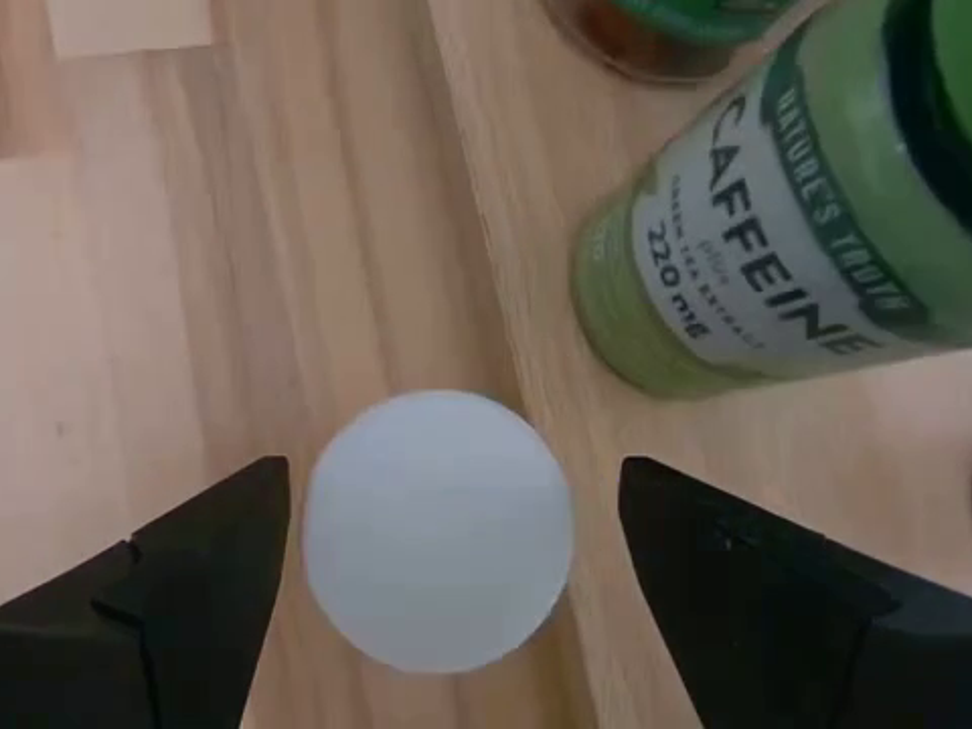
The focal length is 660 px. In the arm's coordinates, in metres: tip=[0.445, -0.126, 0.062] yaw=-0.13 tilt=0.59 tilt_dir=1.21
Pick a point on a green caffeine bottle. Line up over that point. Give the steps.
Green caffeine bottle: at (821, 244)
Spot straight below the gripper: (464, 480)
Error right in the image ≈ 0.033 m
Error up in the image ≈ 0.025 m
Image right, in the arm's axes = (cos(yaw), sin(yaw)) = (cos(-0.13), sin(-0.13)) = (0.992, -0.130)
Image up, in the arm's axes = (-sin(yaw), cos(yaw)) = (0.130, 0.992)
Move = error right × image right + error up × image up = 0.033 × (0.992, -0.130) + 0.025 × (0.130, 0.992) = (0.036, 0.021) m
Target = tip + move = (0.445, -0.126) + (0.036, 0.021) = (0.481, -0.105) m
Distance to move = √(0.036² + 0.021²) = 0.042 m
Lined up before the move (within 0.02 m)? 0.042 ≥ 0.02, so no
